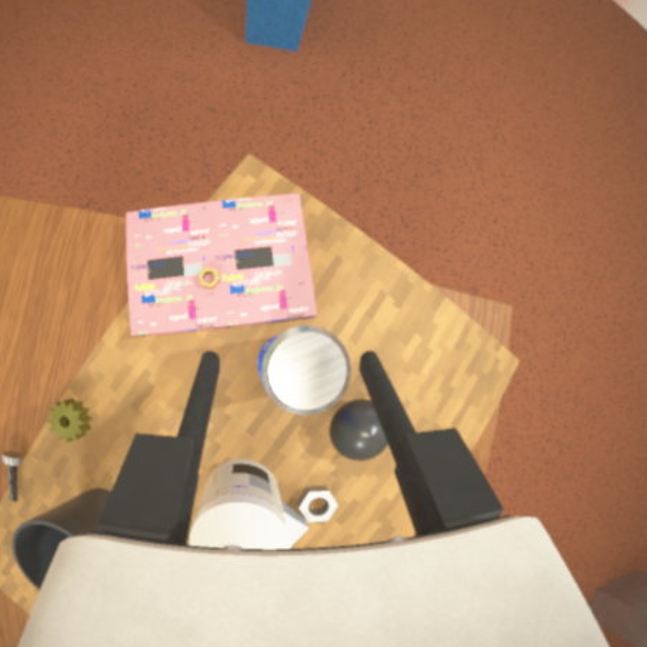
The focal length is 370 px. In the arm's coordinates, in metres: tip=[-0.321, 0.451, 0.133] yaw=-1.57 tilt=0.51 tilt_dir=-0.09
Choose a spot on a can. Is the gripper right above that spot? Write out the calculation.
Can: at (304, 369)
Where the gripper would land: (281, 360)
Gap right in the picture ≈ 0.013 m
Gap up in the picture ≈ -0.005 m
Picture right, in the arm's axes = (cos(yaw), sin(yaw)) = (cos(-1.57), sin(-1.57)) = (0.001, -1.000)
Picture up, in the arm's axes = (-sin(yaw), cos(yaw)) = (1.000, 0.001)
Move = gap right × picture right + gap up × picture up = 0.013 × (0.001, -1.000) + (-0.005) × (1.000, 0.001) = (-0.005, -0.013) m
Goal = tip + move = (-0.321, 0.451) + (-0.005, -0.013) = (-0.326, 0.438) m
Length of the move = √((-0.005)² + (-0.013)²) = 0.014 m
Lined up (within 0.02 m)? 0.014 < 0.02, so yes
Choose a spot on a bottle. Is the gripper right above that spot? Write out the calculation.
Bottle: at (240, 509)
Where the gripper would land: (281, 360)
Gap right in the picture ≈ -0.024 m
Gap up in the picture ≈ -0.102 m
Picture right, in the arm's axes = (cos(yaw), sin(yaw)) = (cos(-1.57), sin(-1.57)) = (0.001, -1.000)
Picture up, in the arm's axes = (-sin(yaw), cos(yaw)) = (1.000, 0.001)
Move = gap right × picture right + gap up × picture up = -0.024 × (0.001, -1.000) + (-0.102) × (1.000, 0.001) = (-0.102, 0.024) m
Goal = tip + move = (-0.321, 0.451) + (-0.102, 0.024) = (-0.423, 0.475) m
Length of the move = √((-0.102)² + 0.024²) = 0.105 m
Lined up (within 0.02 m)? 0.105 ≥ 0.02, so no
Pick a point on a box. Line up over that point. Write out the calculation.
Box: at (227, 244)
Where the gripper would land: (281, 360)
Gap right in the picture ≈ -0.039 m
Gap up in the picture ≈ 0.098 m
Picture right, in the arm's axes = (cos(yaw), sin(yaw)) = (cos(-1.57), sin(-1.57)) = (0.001, -1.000)
Picture up, in the arm's axes = (-sin(yaw), cos(yaw)) = (1.000, 0.001)
Move = gap right × picture right + gap up × picture up = -0.039 × (0.001, -1.000) + 0.098 × (1.000, 0.001) = (0.098, 0.039) m
Goal = tip + move = (-0.321, 0.451) + (0.098, 0.039) = (-0.223, 0.490) m
Length of the move = √(0.098² + 0.039²) = 0.105 m
Lined up before the move (within 0.02 m)? 0.105 ≥ 0.02, so no
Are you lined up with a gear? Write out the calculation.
Gear: at (76, 417)
Where the gripper would land: (281, 360)
Gap right in the picture ≈ -0.180 m
Gap up in the picture ≈ -0.065 m
Picture right, in the arm's axes = (cos(yaw), sin(yaw)) = (cos(-1.57), sin(-1.57)) = (0.001, -1.000)
Picture up, in the arm's axes = (-sin(yaw), cos(yaw)) = (1.000, 0.001)
Move = gap right × picture right + gap up × picture up = -0.180 × (0.001, -1.000) + (-0.065) × (1.000, 0.001) = (-0.065, 0.180) m
Goal = tip + move = (-0.321, 0.451) + (-0.065, 0.180) = (-0.386, 0.631) m
Length of the move = √((-0.065)² + 0.180²) = 0.191 m
Lined up (within 0.02 m)? 0.191 ≥ 0.02, so no
